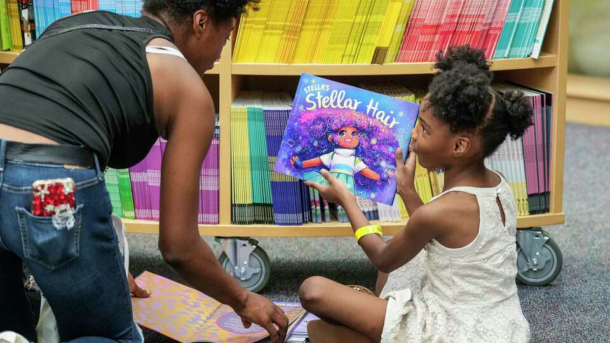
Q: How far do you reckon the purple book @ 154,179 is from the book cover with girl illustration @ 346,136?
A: 0.52 m
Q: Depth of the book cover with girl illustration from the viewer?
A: 2.53 m
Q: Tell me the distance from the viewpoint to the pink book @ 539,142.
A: 2.71 m
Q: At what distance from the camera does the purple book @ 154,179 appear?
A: 2.69 m
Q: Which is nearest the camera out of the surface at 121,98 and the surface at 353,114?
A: The surface at 121,98
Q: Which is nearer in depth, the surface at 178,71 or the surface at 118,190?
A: The surface at 178,71
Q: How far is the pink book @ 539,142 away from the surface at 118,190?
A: 1.08 m
